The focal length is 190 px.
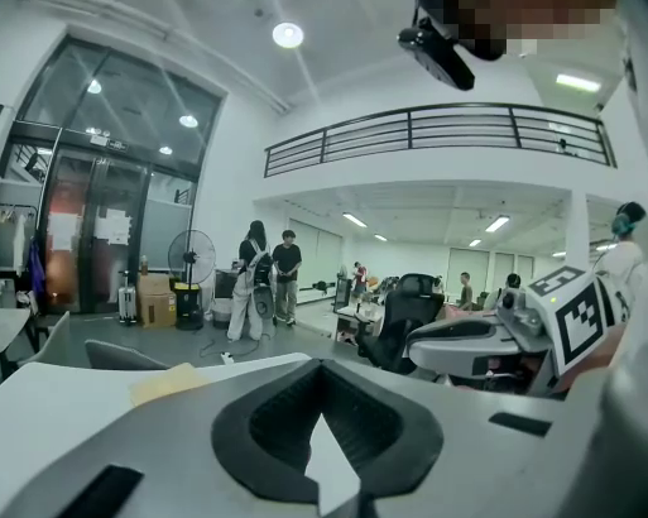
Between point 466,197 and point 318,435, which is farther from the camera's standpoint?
point 466,197

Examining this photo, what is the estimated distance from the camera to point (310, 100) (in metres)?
3.588

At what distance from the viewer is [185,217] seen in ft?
9.822

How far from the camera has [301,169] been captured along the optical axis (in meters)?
3.280

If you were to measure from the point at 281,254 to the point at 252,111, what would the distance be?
10.929ft

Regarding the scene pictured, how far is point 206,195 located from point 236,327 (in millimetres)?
2411

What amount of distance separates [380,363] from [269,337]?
69.90 inches

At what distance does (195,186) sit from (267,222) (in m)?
1.723

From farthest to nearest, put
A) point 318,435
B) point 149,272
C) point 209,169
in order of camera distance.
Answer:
point 209,169 → point 149,272 → point 318,435

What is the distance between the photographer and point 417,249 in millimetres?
5019

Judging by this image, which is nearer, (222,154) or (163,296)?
(163,296)

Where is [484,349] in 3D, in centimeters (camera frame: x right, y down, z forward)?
(13.2, 7.2, 12.0)

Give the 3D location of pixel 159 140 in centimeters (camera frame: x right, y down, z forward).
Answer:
(-278.4, -208.9, 236.3)

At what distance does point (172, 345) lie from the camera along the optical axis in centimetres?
173.2

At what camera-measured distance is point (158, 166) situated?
244.3 cm

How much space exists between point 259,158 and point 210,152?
45.51 inches

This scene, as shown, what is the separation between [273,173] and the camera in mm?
3839

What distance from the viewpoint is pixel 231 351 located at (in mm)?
1940

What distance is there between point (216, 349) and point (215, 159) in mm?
3256

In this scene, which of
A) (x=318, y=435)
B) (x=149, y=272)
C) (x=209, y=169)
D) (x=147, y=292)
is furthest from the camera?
(x=209, y=169)

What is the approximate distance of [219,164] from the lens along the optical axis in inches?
124.31

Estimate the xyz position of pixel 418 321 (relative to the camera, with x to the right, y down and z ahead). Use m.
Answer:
(0.715, 0.463, 1.311)

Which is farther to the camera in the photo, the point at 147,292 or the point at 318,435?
the point at 147,292
